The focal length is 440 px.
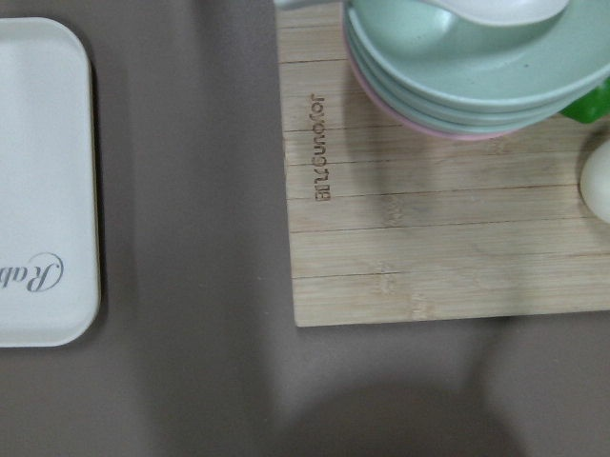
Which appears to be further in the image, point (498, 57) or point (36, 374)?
point (36, 374)

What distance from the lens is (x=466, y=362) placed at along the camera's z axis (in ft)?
1.03

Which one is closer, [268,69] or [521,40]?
[521,40]

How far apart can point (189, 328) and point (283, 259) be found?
0.274ft

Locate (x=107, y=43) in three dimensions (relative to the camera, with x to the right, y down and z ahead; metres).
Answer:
(-0.138, -0.128, 0.306)

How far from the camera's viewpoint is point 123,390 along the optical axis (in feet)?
1.03

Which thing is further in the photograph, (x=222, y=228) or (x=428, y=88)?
(x=222, y=228)

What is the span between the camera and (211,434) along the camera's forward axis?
12.45 inches

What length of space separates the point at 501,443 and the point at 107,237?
0.32m

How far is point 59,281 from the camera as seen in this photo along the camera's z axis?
0.31 m

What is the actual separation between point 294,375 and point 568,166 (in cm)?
23.6

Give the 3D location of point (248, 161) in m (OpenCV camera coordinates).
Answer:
(-0.040, -0.046, 0.308)

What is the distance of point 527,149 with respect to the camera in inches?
11.57

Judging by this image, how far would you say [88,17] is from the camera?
0.30 meters

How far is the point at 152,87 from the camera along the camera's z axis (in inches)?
12.06

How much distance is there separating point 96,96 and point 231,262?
5.87 inches

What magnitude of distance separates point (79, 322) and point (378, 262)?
214 mm

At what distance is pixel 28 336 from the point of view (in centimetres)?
31.1

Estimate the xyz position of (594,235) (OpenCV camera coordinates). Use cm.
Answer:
(19.4, 0.6, 29.6)

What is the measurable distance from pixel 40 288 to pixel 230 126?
0.18 metres

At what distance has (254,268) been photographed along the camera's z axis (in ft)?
1.02
